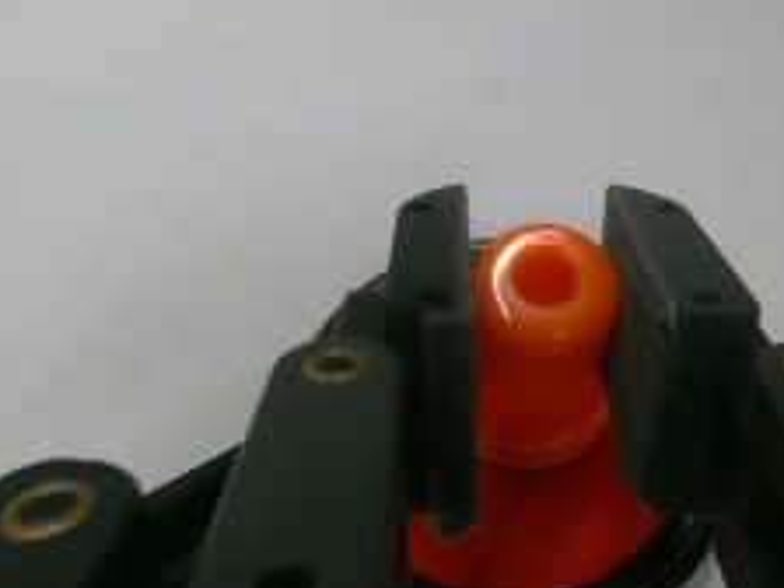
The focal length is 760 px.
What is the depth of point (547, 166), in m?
0.160
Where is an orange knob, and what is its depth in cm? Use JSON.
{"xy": [540, 267], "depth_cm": 9.9}
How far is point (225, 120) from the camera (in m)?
0.168
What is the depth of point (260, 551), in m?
0.052
